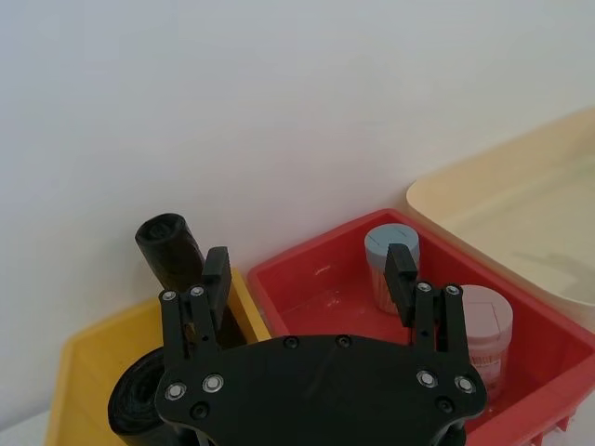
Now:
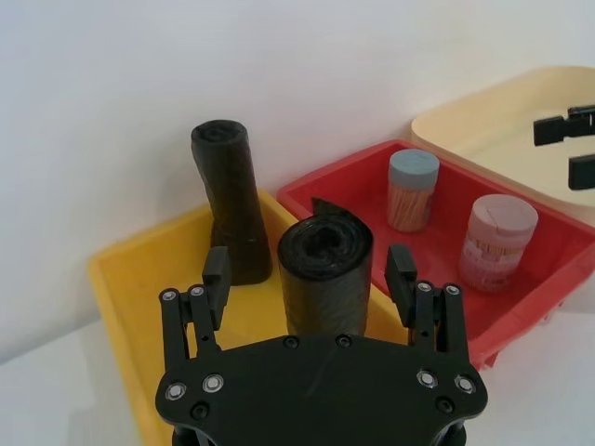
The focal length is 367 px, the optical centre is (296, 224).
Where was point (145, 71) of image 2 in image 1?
[93, 176]
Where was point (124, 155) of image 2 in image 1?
[83, 251]
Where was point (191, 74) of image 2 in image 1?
[141, 173]
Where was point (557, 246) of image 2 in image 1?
[555, 353]
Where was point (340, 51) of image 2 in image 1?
[305, 129]
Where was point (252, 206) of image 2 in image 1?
hidden
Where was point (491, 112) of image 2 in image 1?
[521, 165]
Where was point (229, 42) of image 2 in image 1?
[175, 140]
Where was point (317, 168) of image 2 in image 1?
[298, 244]
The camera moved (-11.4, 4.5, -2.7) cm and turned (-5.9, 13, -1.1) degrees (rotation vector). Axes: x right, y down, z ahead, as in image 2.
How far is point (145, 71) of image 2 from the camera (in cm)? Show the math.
Same point in image 1: (93, 176)
Lens distortion: small
With the camera's turn undone = (93, 176) rotated by (5.9, -13, 1.1) degrees = (-39, 119)
Parallax in x = -39 - 145 = -184 px
Pixels from centre = -39 - 296 = -335 px
Depth = (focal length * move right - pixels from centre * move ahead) / parallax = (367 * (-11.4) - (-335) * (-2.7)) / (-184) = (-4183.8 - 904.5) / (-184) = -5088.3 / (-184) = 27.7 cm
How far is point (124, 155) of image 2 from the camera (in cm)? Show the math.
Same point in image 1: (83, 251)
Lens distortion: small
With the camera's turn undone = (83, 251) rotated by (5.9, -13, 1.1) degrees = (-47, 209)
Parallax in x = -47 - 124 = -171 px
Pixels from centre = -47 - 296 = -343 px
Depth = (focal length * move right - pixels from centre * move ahead) / parallax = (367 * (-11.4) - (-343) * (-2.7)) / (-171) = (-4183.8 - 926.1) / (-171) = -5109.9 / (-171) = 29.9 cm
